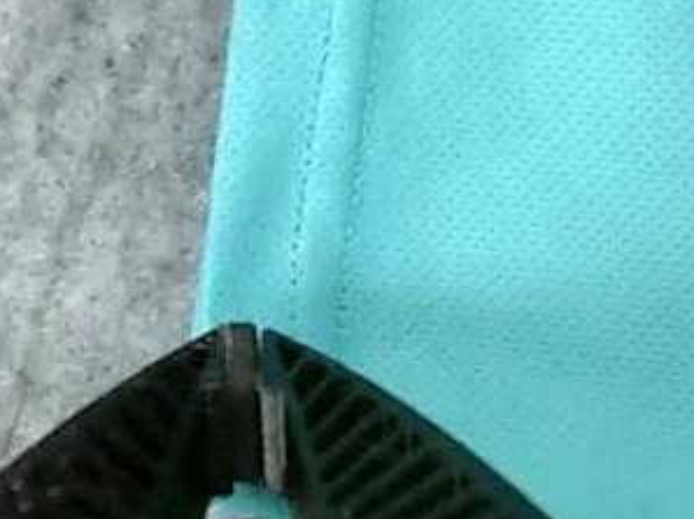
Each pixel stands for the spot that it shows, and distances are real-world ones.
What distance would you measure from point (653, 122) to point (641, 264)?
0.064 ft

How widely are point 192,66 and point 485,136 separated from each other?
41mm

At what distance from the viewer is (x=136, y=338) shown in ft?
0.48

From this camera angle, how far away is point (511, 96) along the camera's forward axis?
14.2 cm

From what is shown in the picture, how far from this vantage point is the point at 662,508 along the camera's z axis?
13.9 cm

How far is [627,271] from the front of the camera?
0.14m

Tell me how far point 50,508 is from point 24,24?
75 mm

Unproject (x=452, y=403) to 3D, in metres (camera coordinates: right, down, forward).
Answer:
(0.014, 0.019, 0.140)

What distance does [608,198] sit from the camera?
0.464 ft

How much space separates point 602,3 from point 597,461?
2.39 inches

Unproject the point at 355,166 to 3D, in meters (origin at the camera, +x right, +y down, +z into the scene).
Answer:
(0.001, -0.012, 0.139)

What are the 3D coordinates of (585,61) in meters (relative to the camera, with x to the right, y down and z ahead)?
(0.032, -0.027, 0.144)

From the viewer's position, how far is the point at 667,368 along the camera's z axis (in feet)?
0.46

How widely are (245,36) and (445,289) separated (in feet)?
0.14

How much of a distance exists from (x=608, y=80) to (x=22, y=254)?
8.4 centimetres

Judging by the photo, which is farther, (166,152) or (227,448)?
(166,152)

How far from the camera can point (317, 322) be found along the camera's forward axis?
5.45 inches

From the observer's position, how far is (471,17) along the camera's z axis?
0.471 feet

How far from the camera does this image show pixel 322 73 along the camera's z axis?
5.52 inches

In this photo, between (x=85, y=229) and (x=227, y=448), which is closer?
(x=227, y=448)
